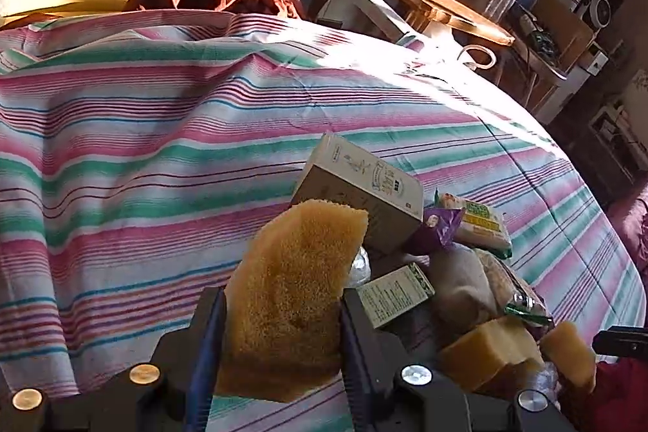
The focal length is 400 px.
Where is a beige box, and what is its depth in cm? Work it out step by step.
Position in the image: (358, 196)
Opposite edges: (306, 163), (417, 229)
Size in pixels = sqrt((417 - 306)^2 + (229 - 163)^2) = 129 px
True size ≈ 10.1 cm
Depth = focal length * true size / size in pixels = 400 * 10.1 / 129 = 31.3 cm
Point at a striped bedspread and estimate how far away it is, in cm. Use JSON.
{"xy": [87, 143], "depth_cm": 27.6}
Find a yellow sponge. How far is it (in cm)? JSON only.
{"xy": [293, 291], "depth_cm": 11.2}
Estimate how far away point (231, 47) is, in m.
0.366
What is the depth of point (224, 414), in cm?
19.8
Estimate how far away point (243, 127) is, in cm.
35.9
